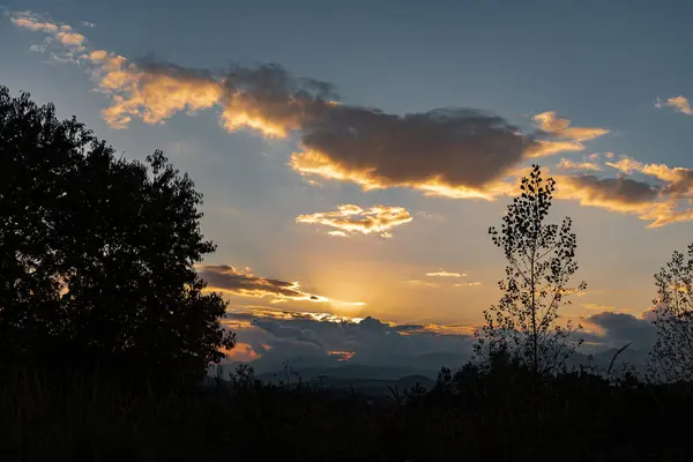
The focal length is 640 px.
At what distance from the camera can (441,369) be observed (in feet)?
68.7

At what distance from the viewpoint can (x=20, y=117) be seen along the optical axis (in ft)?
121

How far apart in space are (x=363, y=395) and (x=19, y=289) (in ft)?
106

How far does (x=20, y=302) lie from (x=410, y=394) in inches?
1268

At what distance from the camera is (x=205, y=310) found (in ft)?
127

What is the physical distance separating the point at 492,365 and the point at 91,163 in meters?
34.5

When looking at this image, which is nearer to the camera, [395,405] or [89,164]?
[395,405]

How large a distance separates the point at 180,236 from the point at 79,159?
293 inches

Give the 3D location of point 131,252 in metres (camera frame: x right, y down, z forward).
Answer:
(-12.40, 1.23, 36.88)

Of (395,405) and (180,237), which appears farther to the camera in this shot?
(180,237)

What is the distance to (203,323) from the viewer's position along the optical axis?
125 ft

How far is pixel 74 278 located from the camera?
3550 cm

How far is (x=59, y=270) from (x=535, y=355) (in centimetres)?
2537

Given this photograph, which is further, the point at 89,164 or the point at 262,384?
the point at 89,164

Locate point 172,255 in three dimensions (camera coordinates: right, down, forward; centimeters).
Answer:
(-1034, 148, 3809)

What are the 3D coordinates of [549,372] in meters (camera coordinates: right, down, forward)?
(2.88, 2.01, 9.11)

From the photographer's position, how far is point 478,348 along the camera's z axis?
29.6 m

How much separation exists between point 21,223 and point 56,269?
10.3 ft

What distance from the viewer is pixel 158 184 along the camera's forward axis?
40438 mm

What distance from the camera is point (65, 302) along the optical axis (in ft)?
115

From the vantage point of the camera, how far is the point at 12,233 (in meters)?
33.5
